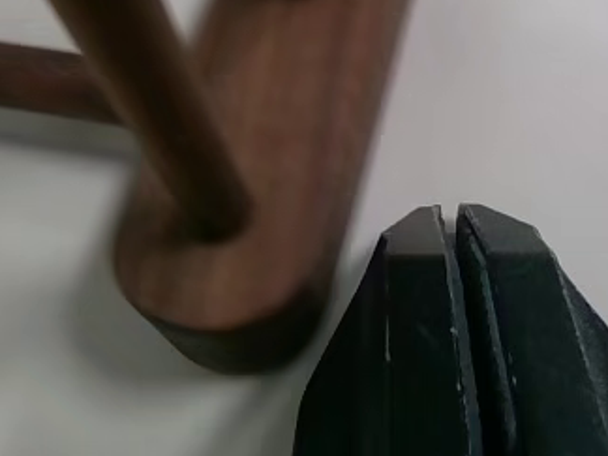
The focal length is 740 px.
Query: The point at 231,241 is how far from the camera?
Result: 9.1 cm
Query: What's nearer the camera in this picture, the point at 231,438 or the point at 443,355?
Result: the point at 443,355
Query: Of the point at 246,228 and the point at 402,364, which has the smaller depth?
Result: the point at 402,364
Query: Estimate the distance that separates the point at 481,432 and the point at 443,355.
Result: 0.7 cm
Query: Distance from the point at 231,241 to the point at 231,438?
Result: 2.6 cm
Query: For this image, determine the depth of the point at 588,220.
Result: 10.5 cm
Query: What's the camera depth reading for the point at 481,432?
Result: 6.5 cm
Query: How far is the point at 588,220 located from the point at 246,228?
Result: 5.0 cm
